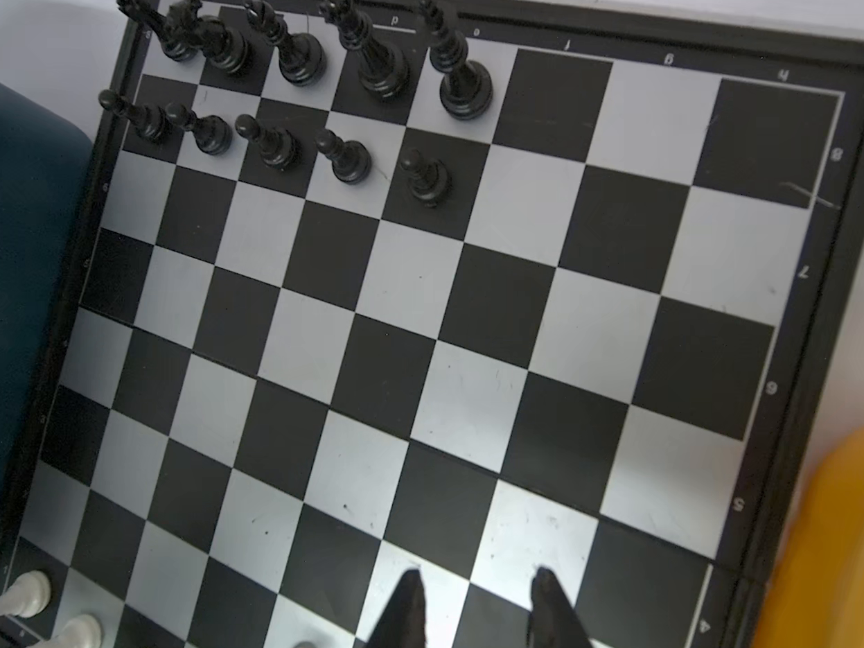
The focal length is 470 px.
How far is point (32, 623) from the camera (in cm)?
21.8
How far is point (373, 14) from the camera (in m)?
0.192
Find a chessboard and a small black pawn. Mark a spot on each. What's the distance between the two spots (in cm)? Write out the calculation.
Chessboard: pixel (359, 384), depth: about 18.1 cm
Small black pawn: pixel (349, 154), depth: about 17.7 cm
Gap in the image plane: about 8.2 cm
Depth gap = 18.1 - 17.7 = 0.4 cm
Distance = sqrt(gap in the image plane^2 + depth gap^2) = sqrt(8.2^2 + 0.4^2) = 8.2 cm
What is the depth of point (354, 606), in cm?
17.6
